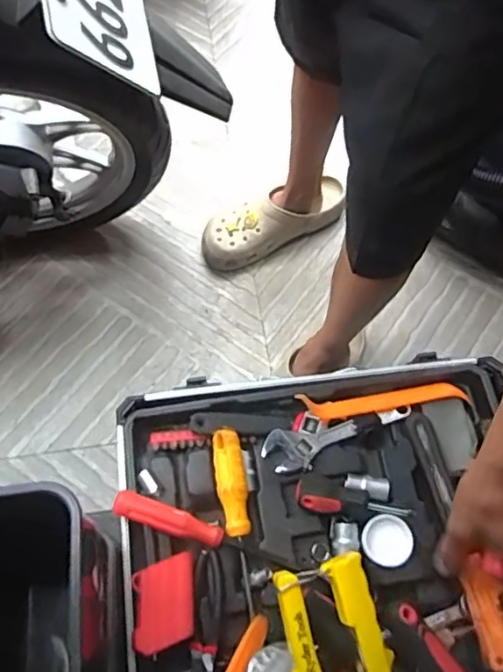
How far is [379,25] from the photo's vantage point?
1.506 ft

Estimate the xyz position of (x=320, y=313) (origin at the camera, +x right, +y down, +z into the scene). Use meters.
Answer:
(0.116, -0.037, 0.977)

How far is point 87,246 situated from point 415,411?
27.60 inches

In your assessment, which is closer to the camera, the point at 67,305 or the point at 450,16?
the point at 450,16

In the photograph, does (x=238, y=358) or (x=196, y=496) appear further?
(x=238, y=358)

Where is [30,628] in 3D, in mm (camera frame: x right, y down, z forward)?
(-217, 287, 563)

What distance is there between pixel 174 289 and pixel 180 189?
22.0 centimetres

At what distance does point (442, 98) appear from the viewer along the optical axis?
437 millimetres

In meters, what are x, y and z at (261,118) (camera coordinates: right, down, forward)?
(0.022, -0.473, 1.273)

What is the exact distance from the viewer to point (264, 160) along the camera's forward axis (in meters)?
1.28

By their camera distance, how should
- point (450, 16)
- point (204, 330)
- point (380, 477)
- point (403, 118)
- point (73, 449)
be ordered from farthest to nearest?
point (204, 330) > point (73, 449) > point (380, 477) > point (403, 118) > point (450, 16)

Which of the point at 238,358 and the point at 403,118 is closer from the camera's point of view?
the point at 403,118

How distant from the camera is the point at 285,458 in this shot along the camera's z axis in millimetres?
509

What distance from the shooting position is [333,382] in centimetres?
54.0

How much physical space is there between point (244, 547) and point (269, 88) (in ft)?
3.50

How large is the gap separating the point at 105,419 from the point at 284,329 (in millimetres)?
323

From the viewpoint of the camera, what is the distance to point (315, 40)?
23.60 inches

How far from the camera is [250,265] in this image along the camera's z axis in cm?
101.3

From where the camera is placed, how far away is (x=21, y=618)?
575 mm

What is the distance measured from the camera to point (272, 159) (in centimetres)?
128.1

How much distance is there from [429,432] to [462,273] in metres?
0.59

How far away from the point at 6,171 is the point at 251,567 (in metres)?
0.58

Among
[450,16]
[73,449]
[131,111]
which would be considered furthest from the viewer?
[73,449]
